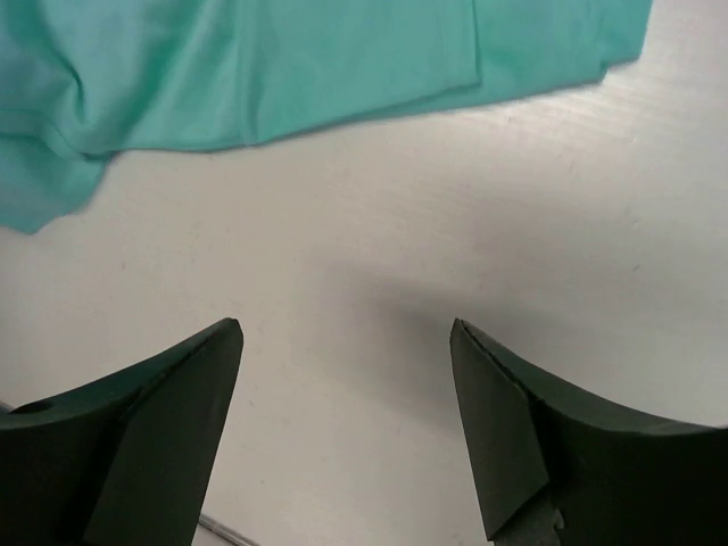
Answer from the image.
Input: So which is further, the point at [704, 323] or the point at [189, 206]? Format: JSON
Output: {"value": "point at [189, 206]"}
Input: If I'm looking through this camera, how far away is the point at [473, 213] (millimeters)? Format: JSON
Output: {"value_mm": 242}
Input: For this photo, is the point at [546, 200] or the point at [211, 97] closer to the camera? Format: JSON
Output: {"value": "point at [546, 200]"}
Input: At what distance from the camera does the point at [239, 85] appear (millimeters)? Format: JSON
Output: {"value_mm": 262}
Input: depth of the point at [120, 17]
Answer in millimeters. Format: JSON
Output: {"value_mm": 258}
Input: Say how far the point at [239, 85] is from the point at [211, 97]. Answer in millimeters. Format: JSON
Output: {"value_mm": 24}
